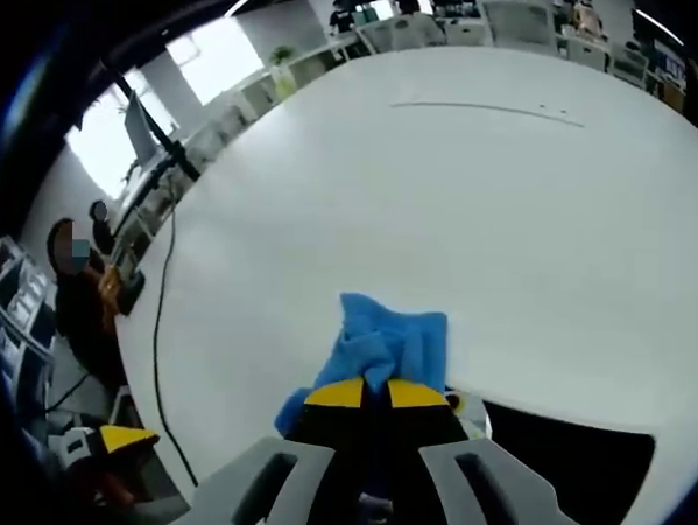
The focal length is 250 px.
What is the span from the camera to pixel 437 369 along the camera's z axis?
0.11 m

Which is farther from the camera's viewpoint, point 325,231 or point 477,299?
point 325,231

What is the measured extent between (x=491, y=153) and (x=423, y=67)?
0.45 m

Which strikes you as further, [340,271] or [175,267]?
[175,267]

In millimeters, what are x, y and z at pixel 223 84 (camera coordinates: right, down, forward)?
(-2385, -3297, 3220)

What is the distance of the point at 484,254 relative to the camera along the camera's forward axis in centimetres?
15.4

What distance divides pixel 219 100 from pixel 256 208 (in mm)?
4754

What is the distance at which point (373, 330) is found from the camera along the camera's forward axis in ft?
0.40

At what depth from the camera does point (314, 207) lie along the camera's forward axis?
0.25 metres

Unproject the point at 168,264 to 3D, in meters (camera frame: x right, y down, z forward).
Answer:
(-0.308, 0.001, 0.336)

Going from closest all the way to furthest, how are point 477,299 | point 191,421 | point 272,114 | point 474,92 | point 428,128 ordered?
point 477,299 < point 191,421 < point 428,128 < point 474,92 < point 272,114

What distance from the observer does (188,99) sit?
2904 millimetres

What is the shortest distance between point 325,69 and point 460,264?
4.45 meters

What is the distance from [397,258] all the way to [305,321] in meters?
0.08

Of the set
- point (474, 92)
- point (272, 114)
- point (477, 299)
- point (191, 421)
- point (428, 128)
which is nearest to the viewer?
point (477, 299)

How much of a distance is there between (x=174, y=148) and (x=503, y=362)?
0.93 m

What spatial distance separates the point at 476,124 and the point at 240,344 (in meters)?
0.35

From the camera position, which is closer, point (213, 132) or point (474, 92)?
point (474, 92)

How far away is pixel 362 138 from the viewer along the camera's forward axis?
300 millimetres

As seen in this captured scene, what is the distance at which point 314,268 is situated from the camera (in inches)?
8.01

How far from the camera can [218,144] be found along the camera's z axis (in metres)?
3.62

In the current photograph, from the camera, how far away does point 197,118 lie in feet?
10.41

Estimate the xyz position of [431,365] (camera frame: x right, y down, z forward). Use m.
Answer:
(0.041, 0.051, 0.110)
